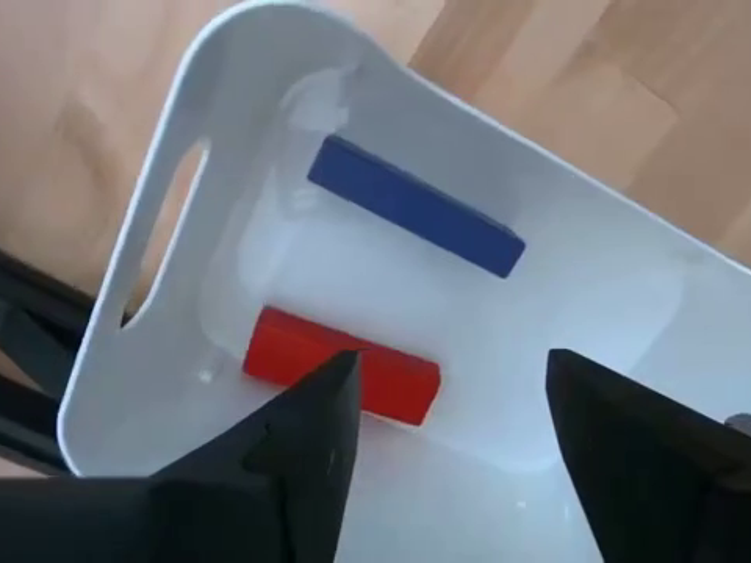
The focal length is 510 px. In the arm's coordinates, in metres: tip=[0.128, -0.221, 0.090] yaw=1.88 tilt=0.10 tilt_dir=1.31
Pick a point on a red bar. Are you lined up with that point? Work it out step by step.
Red bar: at (290, 346)
Where the gripper would land: (408, 239)
Error right in the image ≈ -0.047 m
Error up in the image ≈ -0.036 m
Image right, in the arm's axes = (cos(yaw), sin(yaw)) = (cos(1.88), sin(1.88)) = (-0.304, 0.953)
Image up, in the arm's axes = (-sin(yaw), cos(yaw)) = (-0.953, -0.304)
Move = error right × image right + error up × image up = -0.047 × (-0.304, 0.953) + (-0.036) × (-0.953, -0.304) = (0.049, -0.034) m
Goal = tip + move = (0.128, -0.221) + (0.049, -0.034) = (0.177, -0.255) m
Length of the move = √(0.049² + (-0.034)²) = 0.060 m
Lined up (within 0.02 m)? 0.060 ≥ 0.02, so no
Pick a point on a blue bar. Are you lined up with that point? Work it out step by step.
Blue bar: at (415, 204)
Where the gripper would land: (408, 239)
Error right in the image ≈ 0.002 m
Error up in the image ≈ 0.016 m
Image right, in the arm's axes = (cos(yaw), sin(yaw)) = (cos(1.88), sin(1.88)) = (-0.304, 0.953)
Image up, in the arm's axes = (-sin(yaw), cos(yaw)) = (-0.953, -0.304)
Move = error right × image right + error up × image up = 0.002 × (-0.304, 0.953) + 0.016 × (-0.953, -0.304) = (-0.016, -0.003) m
Goal = tip + move = (0.128, -0.221) + (-0.016, -0.003) = (0.112, -0.224) m
Length of the move = √((-0.016)² + (-0.003)²) = 0.016 m
Lined up (within 0.02 m)? 0.016 < 0.02, so yes
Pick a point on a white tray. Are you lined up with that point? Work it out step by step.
White tray: at (634, 329)
Where the gripper would land: (408, 239)
Error right in the image ≈ 0.096 m
Error up in the image ≈ -0.041 m
Image right, in the arm's axes = (cos(yaw), sin(yaw)) = (cos(1.88), sin(1.88)) = (-0.304, 0.953)
Image up, in the arm's axes = (-sin(yaw), cos(yaw)) = (-0.953, -0.304)
Move = error right × image right + error up × image up = 0.096 × (-0.304, 0.953) + (-0.041) × (-0.953, -0.304) = (0.010, 0.104) m
Goal = tip + move = (0.128, -0.221) + (0.010, 0.104) = (0.138, -0.117) m
Length of the move = √(0.010² + 0.104²) = 0.104 m
Lined up (within 0.02 m)? 0.104 ≥ 0.02, so no
